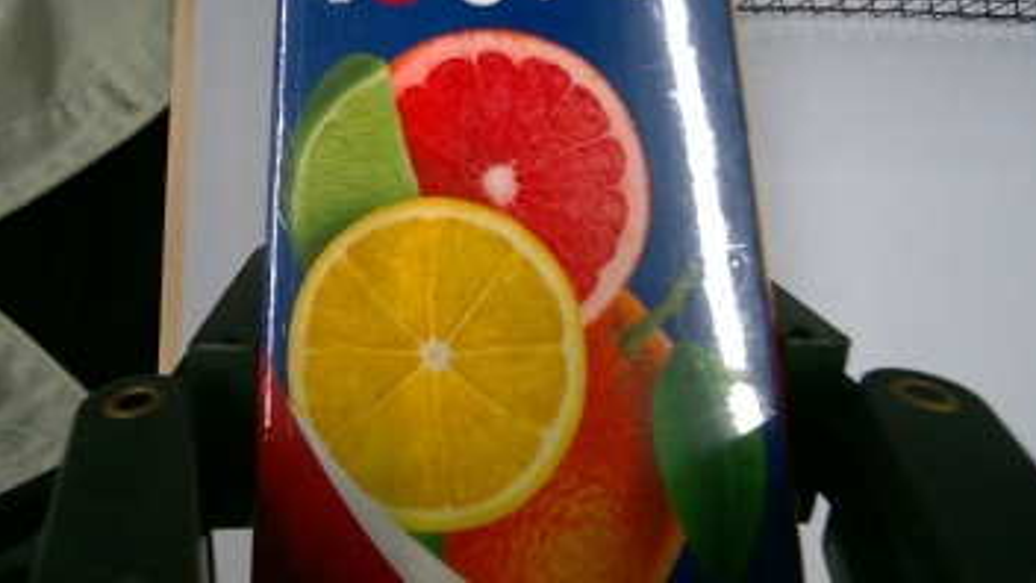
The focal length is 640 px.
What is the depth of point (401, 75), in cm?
7.9
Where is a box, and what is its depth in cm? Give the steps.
Pixel: (522, 431)
Edges: (269, 229), (757, 229)
Apparent span = 757 - 269 = 488 px
Physical span ≈ 5.7 cm
Distance = focal length · physical span / apparent span = 640 · 5.7 / 488 = 7.5 cm
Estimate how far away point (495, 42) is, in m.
0.080
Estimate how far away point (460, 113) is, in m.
0.078
